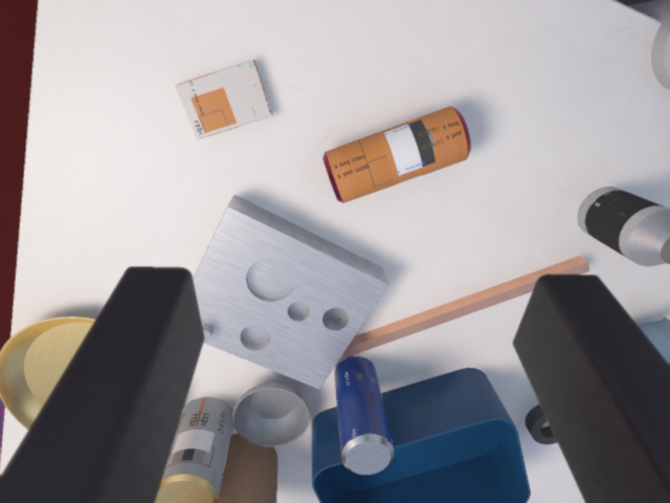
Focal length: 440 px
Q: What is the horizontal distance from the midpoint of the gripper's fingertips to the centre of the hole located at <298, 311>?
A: about 194mm
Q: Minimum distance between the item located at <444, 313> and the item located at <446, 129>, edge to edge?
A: about 169mm
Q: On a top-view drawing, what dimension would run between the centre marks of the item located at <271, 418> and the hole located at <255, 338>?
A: about 123mm
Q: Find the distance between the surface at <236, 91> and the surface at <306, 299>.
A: about 216mm
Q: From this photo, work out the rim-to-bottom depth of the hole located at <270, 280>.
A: about 7mm
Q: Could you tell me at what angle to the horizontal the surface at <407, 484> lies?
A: about 90°
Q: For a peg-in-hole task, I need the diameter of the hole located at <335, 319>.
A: about 29mm
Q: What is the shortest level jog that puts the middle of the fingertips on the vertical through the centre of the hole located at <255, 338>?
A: about 236mm
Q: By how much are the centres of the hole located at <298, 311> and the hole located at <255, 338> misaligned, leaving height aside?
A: about 58mm
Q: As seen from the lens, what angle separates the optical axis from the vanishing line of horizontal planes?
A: about 67°
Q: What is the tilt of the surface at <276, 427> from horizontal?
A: about 47°
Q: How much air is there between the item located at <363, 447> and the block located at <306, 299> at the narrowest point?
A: about 18mm
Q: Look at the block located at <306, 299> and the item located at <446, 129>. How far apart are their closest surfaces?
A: about 52mm
